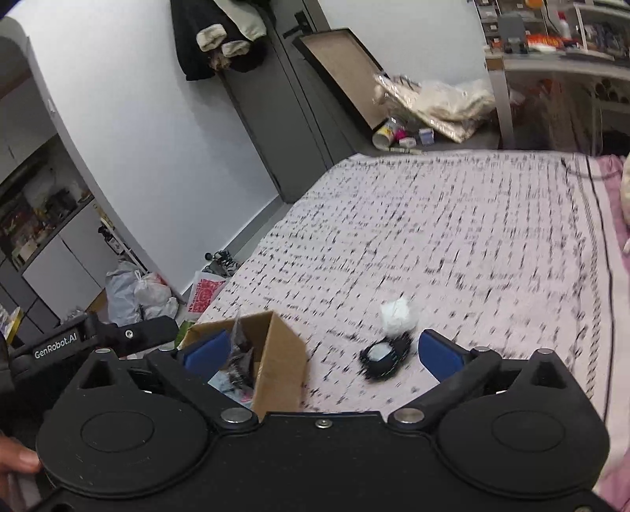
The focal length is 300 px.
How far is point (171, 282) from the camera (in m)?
1.347
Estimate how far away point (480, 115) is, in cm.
68.8
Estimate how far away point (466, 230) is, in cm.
42.0
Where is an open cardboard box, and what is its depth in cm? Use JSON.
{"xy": [280, 355], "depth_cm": 30.7}
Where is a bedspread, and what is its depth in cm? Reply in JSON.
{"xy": [453, 221], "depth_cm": 45.1}
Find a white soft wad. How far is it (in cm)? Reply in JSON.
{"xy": [398, 313], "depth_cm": 33.0}
